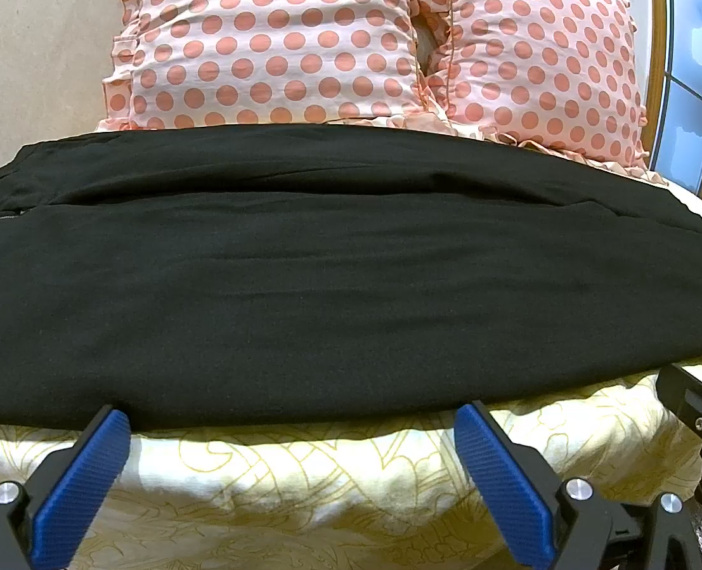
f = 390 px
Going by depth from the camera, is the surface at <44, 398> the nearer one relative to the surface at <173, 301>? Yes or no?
yes
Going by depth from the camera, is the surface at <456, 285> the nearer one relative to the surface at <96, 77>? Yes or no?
yes
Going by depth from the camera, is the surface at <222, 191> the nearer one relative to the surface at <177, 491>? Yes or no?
no
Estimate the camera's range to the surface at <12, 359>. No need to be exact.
104mm
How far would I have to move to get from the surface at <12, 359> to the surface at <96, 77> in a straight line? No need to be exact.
657mm
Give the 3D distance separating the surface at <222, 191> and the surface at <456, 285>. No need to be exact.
176mm
